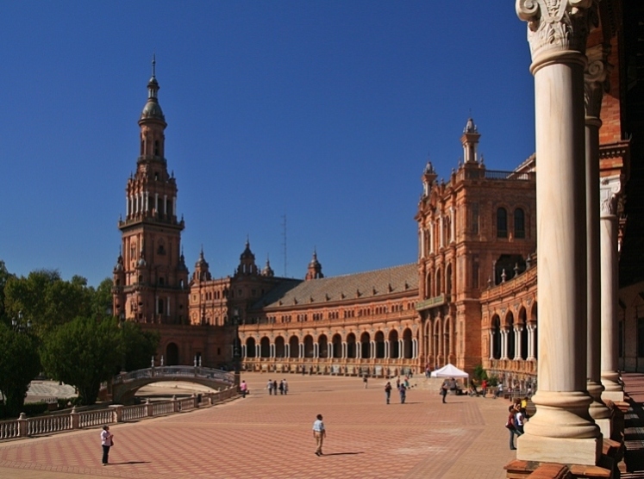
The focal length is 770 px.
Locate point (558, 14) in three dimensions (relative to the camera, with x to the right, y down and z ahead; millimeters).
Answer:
(2697, -2574, 8742)

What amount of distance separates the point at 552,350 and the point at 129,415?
3862 cm

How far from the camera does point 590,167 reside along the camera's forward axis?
11820 millimetres

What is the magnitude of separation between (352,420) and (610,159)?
23.4m

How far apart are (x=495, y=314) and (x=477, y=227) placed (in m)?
9.00

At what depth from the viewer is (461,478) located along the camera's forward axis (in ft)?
62.7

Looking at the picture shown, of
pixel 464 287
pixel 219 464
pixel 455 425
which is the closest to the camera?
pixel 219 464

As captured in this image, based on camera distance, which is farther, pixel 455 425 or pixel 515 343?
pixel 515 343

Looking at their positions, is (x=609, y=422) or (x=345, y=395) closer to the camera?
(x=609, y=422)

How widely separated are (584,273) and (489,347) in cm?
5932

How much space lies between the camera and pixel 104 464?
25344 millimetres

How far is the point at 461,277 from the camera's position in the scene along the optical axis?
70.3 metres

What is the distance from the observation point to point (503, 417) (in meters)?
37.0

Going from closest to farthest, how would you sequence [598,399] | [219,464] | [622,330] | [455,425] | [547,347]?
[547,347] → [598,399] → [219,464] → [455,425] → [622,330]

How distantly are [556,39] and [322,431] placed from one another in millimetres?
18435

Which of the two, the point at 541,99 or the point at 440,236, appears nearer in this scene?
the point at 541,99

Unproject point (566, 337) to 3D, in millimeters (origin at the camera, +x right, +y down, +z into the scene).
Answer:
(2663, 1064, 8328)

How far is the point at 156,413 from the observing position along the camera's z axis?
46188mm

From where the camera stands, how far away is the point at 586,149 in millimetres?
11742

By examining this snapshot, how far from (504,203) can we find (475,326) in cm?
1151

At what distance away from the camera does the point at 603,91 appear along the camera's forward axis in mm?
13406

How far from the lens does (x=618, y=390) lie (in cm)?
1716

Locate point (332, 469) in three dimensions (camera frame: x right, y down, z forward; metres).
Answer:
(0.30, 6.68, 22.27)
